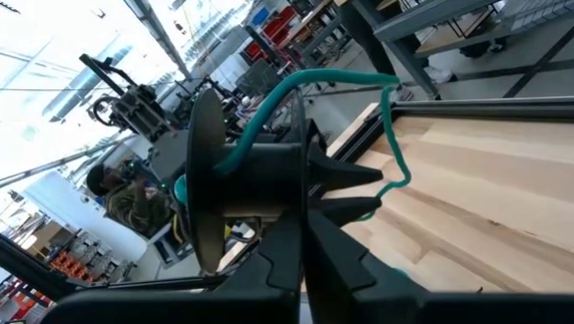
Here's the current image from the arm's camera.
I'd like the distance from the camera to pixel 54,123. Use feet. 15
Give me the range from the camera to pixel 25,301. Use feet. 13
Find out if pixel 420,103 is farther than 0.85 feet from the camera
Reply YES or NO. YES
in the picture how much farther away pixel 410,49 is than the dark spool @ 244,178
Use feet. 6
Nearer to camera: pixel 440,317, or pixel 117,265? pixel 440,317
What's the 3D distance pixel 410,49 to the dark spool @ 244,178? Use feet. 7
